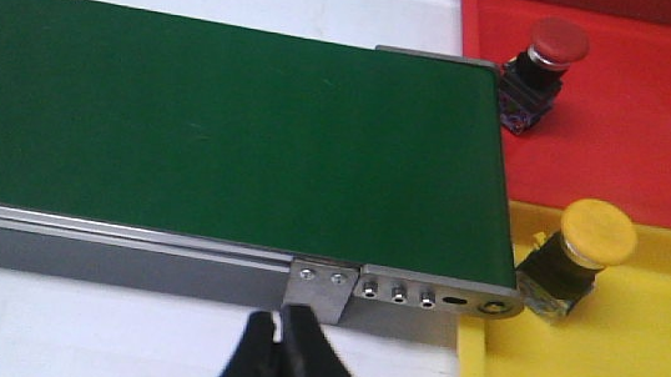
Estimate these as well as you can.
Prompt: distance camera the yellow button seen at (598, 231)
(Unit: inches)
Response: ~12.2 inches

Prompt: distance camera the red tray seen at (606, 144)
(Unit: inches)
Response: ~17.5 inches

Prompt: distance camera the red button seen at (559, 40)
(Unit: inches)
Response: ~15.2 inches

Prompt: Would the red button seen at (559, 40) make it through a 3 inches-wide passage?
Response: yes

